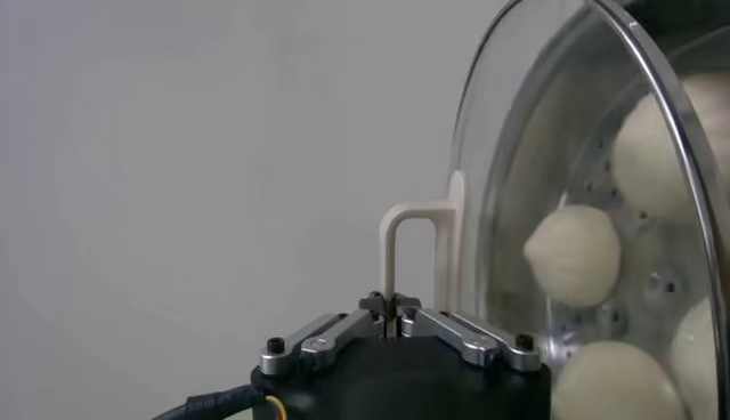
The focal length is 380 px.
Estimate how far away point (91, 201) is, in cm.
53.2
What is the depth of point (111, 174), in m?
0.525
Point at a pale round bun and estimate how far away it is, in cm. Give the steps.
Location: (572, 250)
Edges: (555, 211), (598, 303)
Size in the image = √((598 - 555)² + (303 - 211)²) = 102 px
Physical size ≈ 7.3 cm
Distance = focal length × physical size / size in the image = 380 × 7.3 / 102 = 27.2 cm
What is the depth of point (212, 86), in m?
0.501
